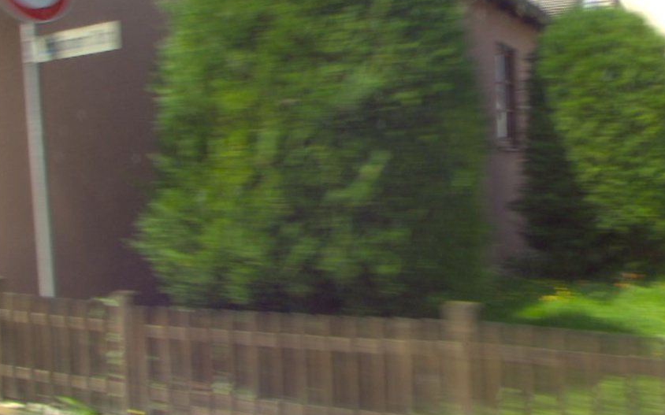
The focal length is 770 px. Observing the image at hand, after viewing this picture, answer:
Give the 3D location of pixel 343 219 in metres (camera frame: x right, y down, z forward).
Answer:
(0.06, 0.06, 4.12)

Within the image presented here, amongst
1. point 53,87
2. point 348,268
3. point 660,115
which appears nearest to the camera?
point 348,268

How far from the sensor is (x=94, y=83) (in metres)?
5.45

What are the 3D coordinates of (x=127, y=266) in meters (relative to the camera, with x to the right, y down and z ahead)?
(-1.52, 0.42, 5.70)

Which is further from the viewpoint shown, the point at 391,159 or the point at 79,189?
the point at 79,189

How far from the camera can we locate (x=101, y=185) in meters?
5.51

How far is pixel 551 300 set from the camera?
7.13m

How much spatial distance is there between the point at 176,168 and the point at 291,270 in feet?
3.11

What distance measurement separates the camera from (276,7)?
4169mm

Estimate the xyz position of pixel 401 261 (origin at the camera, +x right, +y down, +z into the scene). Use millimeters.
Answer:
(370, 276, 4169)

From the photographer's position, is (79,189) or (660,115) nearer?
(79,189)

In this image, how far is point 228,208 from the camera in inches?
169

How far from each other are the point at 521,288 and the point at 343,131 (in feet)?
13.8

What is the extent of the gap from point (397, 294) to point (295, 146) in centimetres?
95

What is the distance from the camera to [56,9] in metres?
4.61

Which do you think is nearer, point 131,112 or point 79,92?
point 79,92

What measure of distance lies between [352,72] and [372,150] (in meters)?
0.42

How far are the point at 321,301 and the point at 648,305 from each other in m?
3.83

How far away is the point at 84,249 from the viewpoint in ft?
17.6

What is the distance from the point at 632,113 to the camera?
7684 millimetres

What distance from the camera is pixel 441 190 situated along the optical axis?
4.36m

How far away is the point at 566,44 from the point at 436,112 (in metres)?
4.32

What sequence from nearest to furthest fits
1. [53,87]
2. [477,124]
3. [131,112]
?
1. [477,124]
2. [53,87]
3. [131,112]
